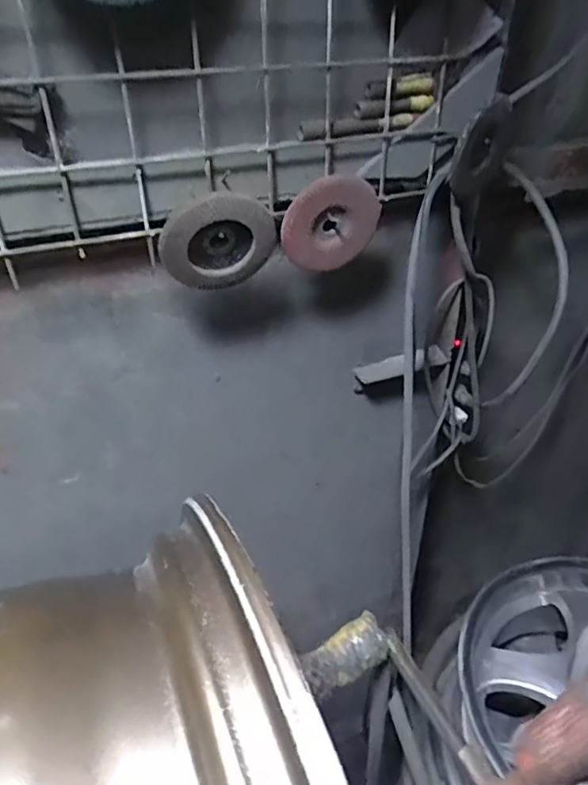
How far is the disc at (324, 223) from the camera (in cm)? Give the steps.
Edges: (282, 221), (378, 221)
Actual span: about 8.9 cm
Span in the image = 378 - 282 = 96 px
Focal length: about 550 px
Distance = focal length * actual span / span in the image = 550 * 8.9 / 96 = 51.0 cm
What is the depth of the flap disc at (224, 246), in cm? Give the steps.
Edges: (158, 241), (277, 241)
Actual span: about 10.1 cm
Span in the image = 277 - 158 = 119 px
Distance = focal length * actual span / span in the image = 550 * 10.1 / 119 = 46.7 cm
